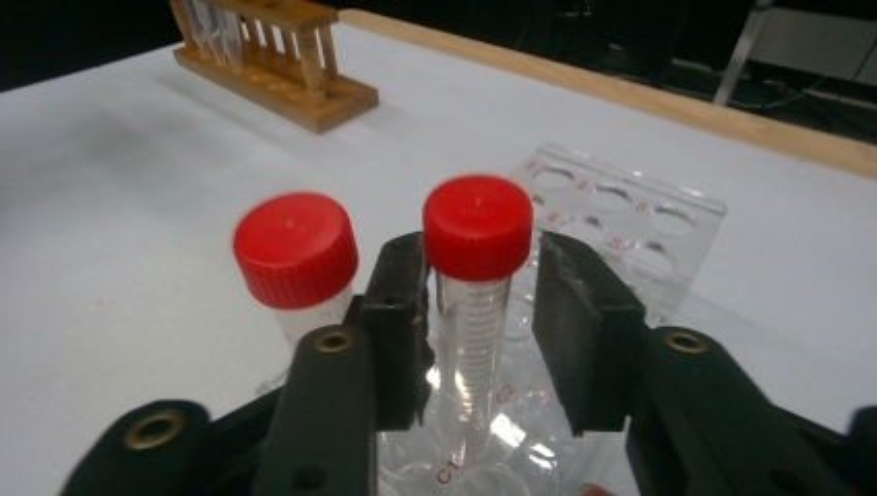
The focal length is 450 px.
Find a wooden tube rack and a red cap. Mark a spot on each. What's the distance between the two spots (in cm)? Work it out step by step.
Wooden tube rack: at (288, 77), depth ≈ 40.5 cm
Red cap: at (296, 257), depth ≈ 7.4 cm
Offset across the image ≈ 19.2 cm
Depth offset = 40.5 - 7.4 = 33.1 cm
Distance = √(offset across the image² + depth offset²) = √(19.2² + 33.1²) = 38.3 cm
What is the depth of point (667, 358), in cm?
6.5
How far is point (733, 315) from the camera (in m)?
0.218
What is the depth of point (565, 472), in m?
0.164
